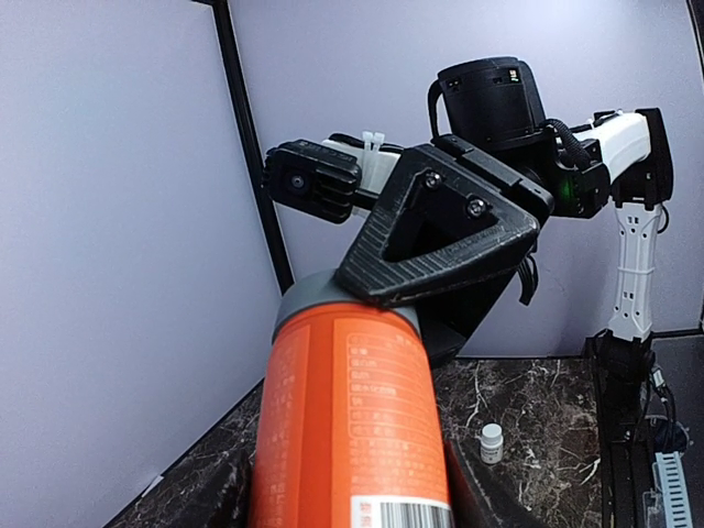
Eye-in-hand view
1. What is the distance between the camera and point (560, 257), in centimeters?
roughly 66.4 cm
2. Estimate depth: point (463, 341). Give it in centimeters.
roughly 18.1 cm
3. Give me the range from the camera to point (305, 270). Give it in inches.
roughly 38.2 in
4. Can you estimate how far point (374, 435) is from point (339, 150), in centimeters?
roughly 16.1 cm
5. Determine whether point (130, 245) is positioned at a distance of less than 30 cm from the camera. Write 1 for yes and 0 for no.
0
